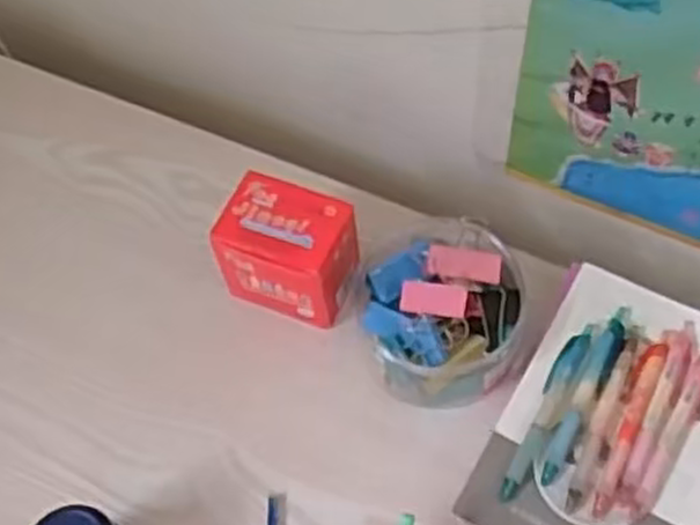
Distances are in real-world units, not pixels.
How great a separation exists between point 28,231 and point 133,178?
92 millimetres

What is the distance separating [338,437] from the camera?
0.636 m

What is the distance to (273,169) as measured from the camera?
74.3cm

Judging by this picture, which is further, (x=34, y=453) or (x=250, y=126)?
(x=250, y=126)

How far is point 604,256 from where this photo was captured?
757 mm

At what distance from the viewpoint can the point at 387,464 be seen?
0.621m

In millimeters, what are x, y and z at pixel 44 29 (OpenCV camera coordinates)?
(-273, -208, 838)

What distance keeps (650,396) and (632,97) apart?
0.652ft

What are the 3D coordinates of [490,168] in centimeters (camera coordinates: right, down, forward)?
(11.8, -7.9, 75.9)

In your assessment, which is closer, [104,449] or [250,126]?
[104,449]

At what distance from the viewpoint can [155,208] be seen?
28.93 inches

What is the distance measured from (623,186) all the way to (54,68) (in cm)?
52.7

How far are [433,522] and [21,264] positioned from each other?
14.72 inches

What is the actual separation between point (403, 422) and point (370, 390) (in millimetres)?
35

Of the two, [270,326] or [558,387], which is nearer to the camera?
[558,387]

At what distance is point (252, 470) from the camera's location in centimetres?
62.8

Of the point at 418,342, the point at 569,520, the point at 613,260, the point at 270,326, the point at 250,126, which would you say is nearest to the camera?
the point at 569,520

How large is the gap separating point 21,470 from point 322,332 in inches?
9.02

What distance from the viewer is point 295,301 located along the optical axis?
0.657m

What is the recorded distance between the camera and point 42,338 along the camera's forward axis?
0.687 m

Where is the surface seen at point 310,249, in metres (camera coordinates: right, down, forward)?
(-0.026, -0.009, 0.615)

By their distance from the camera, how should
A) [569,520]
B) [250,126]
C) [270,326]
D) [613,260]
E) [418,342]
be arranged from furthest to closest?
1. [250,126]
2. [613,260]
3. [270,326]
4. [418,342]
5. [569,520]

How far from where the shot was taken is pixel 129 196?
2.441ft
